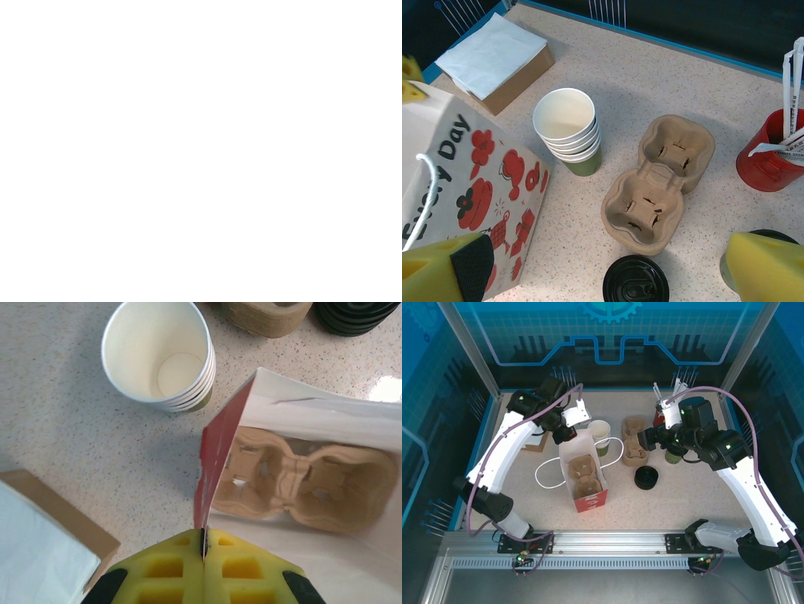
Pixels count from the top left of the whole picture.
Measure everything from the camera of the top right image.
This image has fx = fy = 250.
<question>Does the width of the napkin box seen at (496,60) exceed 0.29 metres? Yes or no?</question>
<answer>no</answer>
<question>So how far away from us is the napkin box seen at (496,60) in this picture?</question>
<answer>58 centimetres</answer>
